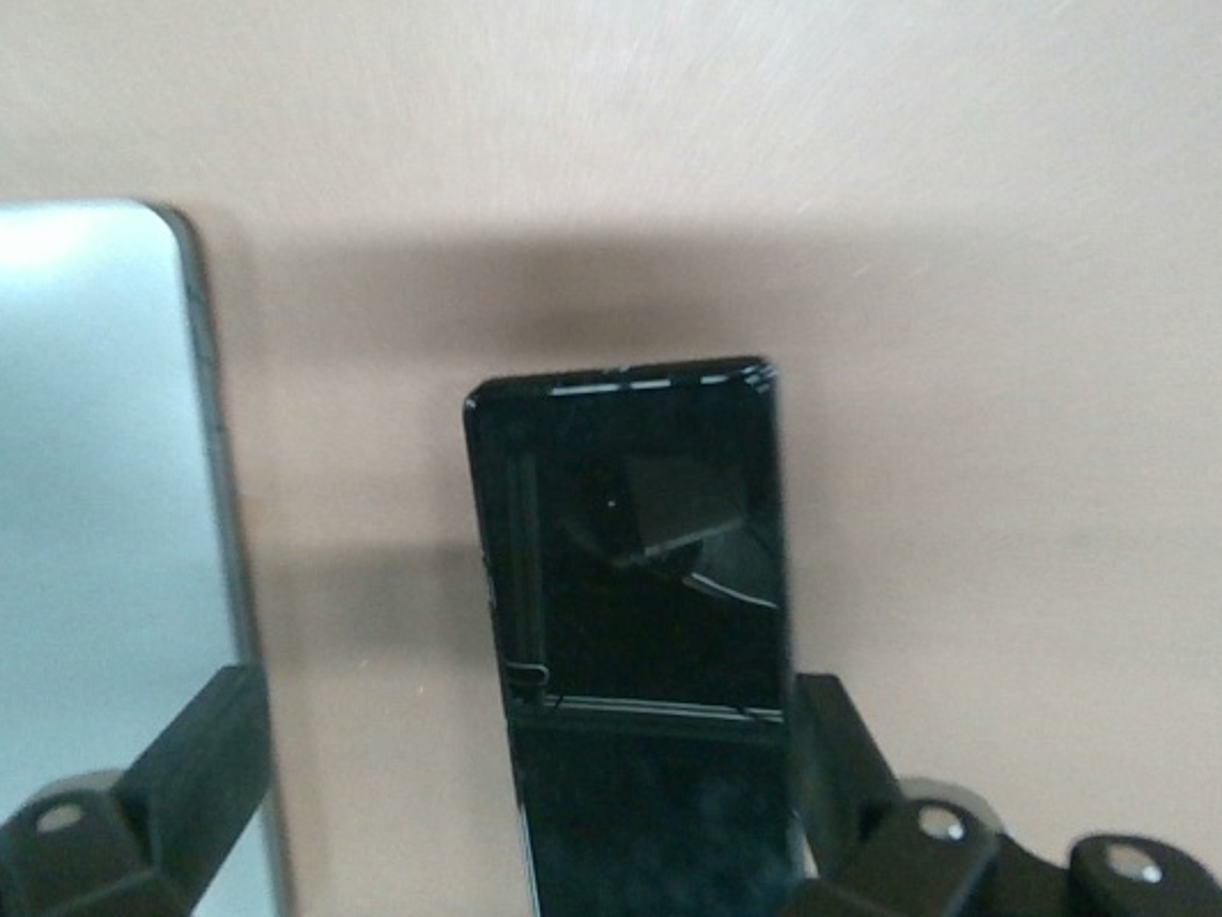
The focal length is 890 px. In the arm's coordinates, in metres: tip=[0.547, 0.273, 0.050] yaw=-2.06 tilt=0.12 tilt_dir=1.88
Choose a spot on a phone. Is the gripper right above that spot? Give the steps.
Phone: at (639, 598)
Where the gripper would land: (562, 599)
Gap right in the image ~ 0.017 m
Gap up in the image ~ 0.001 m
Image right, in the arm's axes = (cos(yaw), sin(yaw)) = (cos(-2.06), sin(-2.06)) = (-0.470, -0.883)
Image up, in the arm's axes = (-sin(yaw), cos(yaw)) = (0.883, -0.470)
Move = gap right * image right + gap up * image up = 0.017 * (-0.470, -0.883) + 0.001 * (0.883, -0.470) = (-0.007, -0.015) m
Target = tip + move = (0.547, 0.273) + (-0.007, -0.015) = (0.540, 0.258) m
Distance to move = sqrt((-0.007)**2 + (-0.015)**2) = 0.017 m
Lined up (within 0.02 m)? 0.017 < 0.02, so yes
